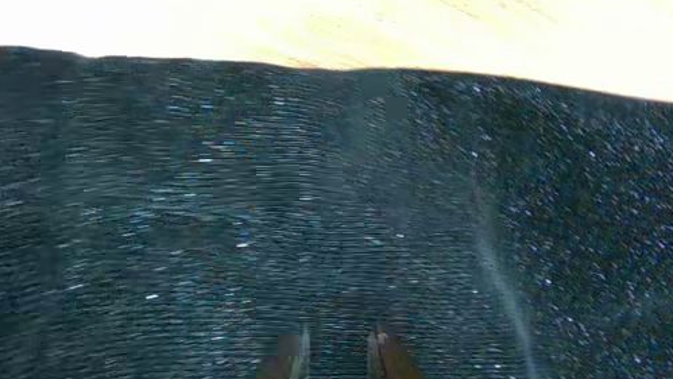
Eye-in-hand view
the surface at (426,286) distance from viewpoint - 24.8 cm.
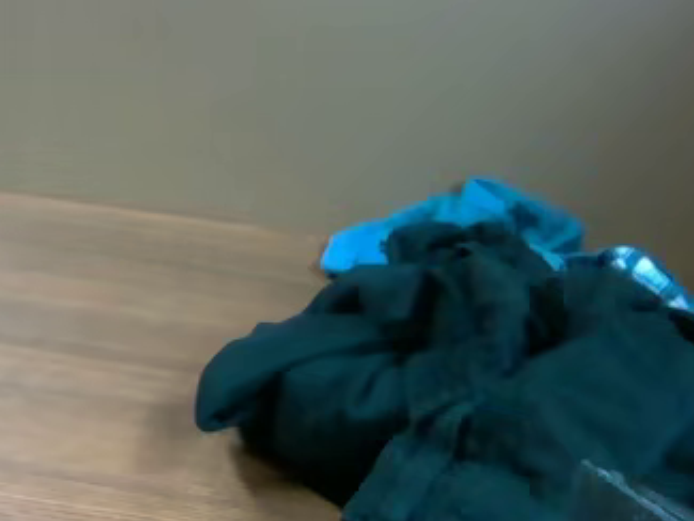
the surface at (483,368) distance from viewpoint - 31.0 cm.
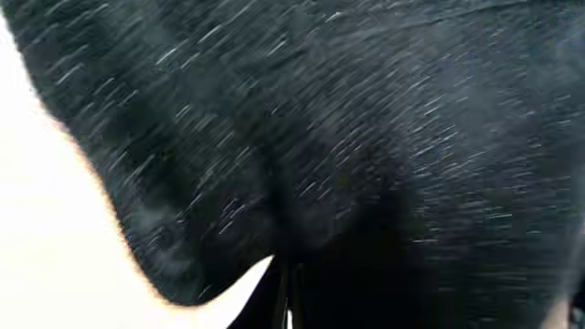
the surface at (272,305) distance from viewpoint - 6.5 cm.
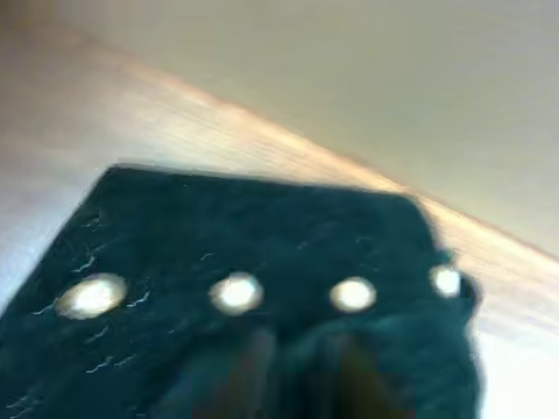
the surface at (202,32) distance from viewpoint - 29.3 cm.
